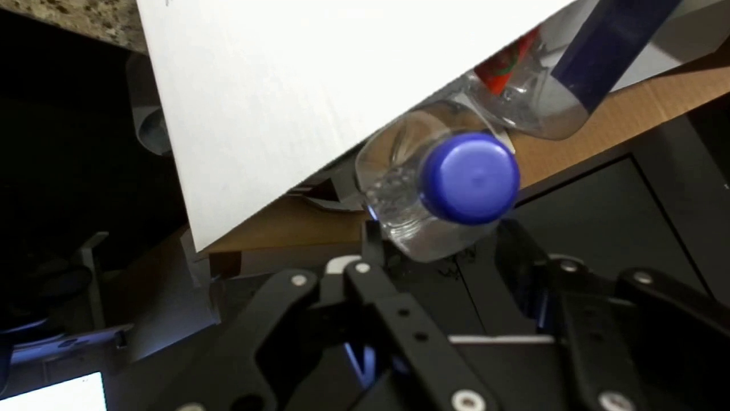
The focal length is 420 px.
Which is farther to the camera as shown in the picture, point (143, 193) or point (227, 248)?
point (143, 193)

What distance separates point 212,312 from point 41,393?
102.6 centimetres

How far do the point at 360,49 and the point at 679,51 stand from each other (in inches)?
11.71

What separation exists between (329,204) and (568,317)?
297 mm

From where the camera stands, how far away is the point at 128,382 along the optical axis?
256.2cm

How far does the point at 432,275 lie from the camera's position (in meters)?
3.302

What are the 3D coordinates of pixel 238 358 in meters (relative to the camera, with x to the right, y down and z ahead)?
(-0.027, 0.032, 0.088)

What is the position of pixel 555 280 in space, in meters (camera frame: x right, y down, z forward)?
(0.055, 0.022, 0.122)

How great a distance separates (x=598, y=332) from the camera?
0.090 m

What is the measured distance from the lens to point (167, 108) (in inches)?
11.75

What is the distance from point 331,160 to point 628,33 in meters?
0.136

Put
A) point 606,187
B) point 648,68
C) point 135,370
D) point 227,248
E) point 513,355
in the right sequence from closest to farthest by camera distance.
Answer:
point 513,355
point 227,248
point 648,68
point 135,370
point 606,187

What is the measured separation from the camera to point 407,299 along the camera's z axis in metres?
0.102

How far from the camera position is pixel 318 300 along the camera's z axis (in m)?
0.117

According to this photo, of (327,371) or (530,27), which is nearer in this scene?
(530,27)

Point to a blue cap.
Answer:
(470, 178)

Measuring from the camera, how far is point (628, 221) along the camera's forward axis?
2837 mm

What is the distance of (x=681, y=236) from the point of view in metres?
2.731
